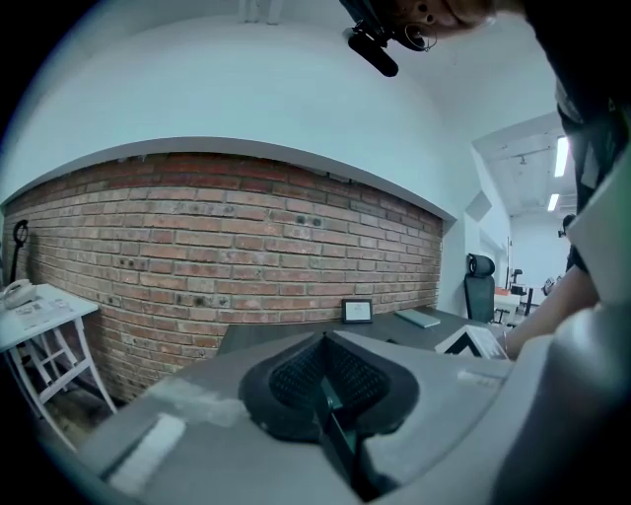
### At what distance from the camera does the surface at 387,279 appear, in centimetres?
75.0 cm from the camera.

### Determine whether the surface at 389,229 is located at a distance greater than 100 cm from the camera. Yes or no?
No

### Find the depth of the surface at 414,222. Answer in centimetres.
I'd say 82.8 cm.

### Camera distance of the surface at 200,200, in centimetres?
That's 45.7 cm.

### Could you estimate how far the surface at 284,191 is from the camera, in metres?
About 0.565 m from the camera.

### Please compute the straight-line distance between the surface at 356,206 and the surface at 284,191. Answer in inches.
Just about 13.4 in.

